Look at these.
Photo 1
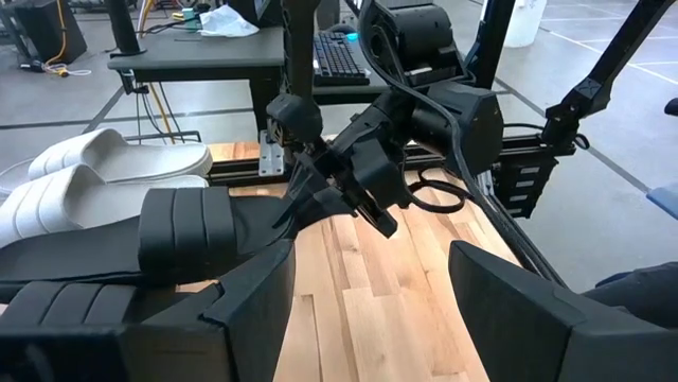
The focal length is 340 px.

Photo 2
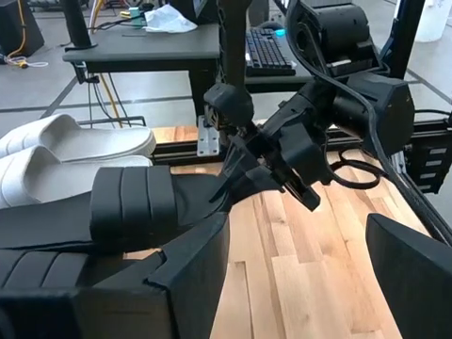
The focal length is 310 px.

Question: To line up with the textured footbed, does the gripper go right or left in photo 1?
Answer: Left

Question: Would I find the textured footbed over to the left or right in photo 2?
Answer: Left

